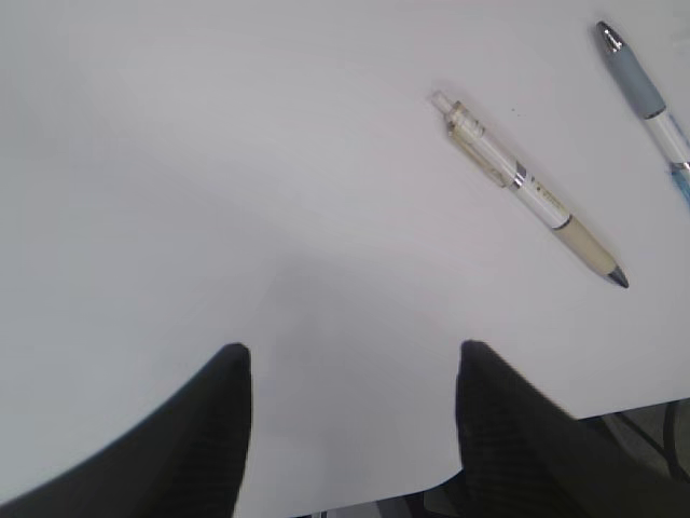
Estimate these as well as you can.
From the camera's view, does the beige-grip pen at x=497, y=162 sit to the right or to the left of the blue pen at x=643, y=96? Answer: left
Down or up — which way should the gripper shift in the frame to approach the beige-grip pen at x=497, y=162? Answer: up
